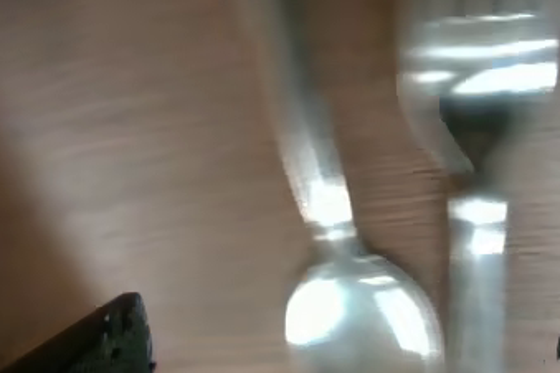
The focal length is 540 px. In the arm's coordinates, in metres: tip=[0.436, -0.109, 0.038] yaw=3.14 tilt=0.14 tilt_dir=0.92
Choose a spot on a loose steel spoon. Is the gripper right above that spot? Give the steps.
Loose steel spoon: pixel (346, 312)
Where the gripper would land: (371, 170)
Error right in the image ≈ -0.007 m
Error up in the image ≈ -0.053 m
Image right, in the arm's axes = (cos(yaw), sin(yaw)) = (cos(3.14), sin(3.14)) = (-1.000, 0.002)
Image up, in the arm's axes = (-sin(yaw), cos(yaw)) = (-0.002, -1.000)
Move = error right * image right + error up * image up = -0.007 * (-1.000, 0.002) + (-0.053) * (-0.002, -1.000) = (0.007, 0.053) m
New position = tip + move = (0.436, -0.109) + (0.007, 0.053) = (0.443, -0.056) m
Distance to move = sqrt(0.007^2 + 0.053^2) = 0.053 m
Lined up (within 0.02 m)? 0.053 >= 0.02, so no
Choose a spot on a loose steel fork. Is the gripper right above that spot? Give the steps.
Loose steel fork: pixel (484, 164)
Where the gripper would land: (371, 170)
Error right in the image ≈ 0.027 m
Error up in the image ≈ 0.004 m
Image right, in the arm's axes = (cos(yaw), sin(yaw)) = (cos(3.14), sin(3.14)) = (-1.000, 0.002)
Image up, in the arm's axes = (-sin(yaw), cos(yaw)) = (-0.002, -1.000)
Move = error right * image right + error up * image up = 0.027 * (-1.000, 0.002) + 0.004 * (-0.002, -1.000) = (-0.027, -0.004) m
New position = tip + move = (0.436, -0.109) + (-0.027, -0.004) = (0.409, -0.113) m
Distance to move = sqrt((-0.027)^2 + (-0.004)^2) = 0.027 m
Lined up (within 0.02 m)? 0.027 >= 0.02, so no
